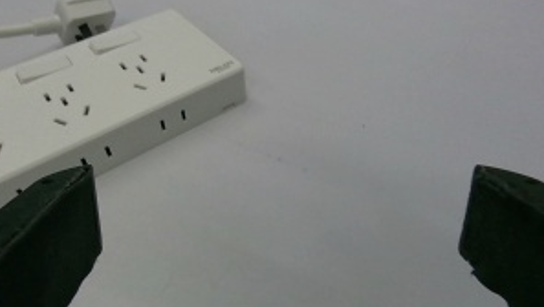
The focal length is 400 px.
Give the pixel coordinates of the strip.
x=28, y=127
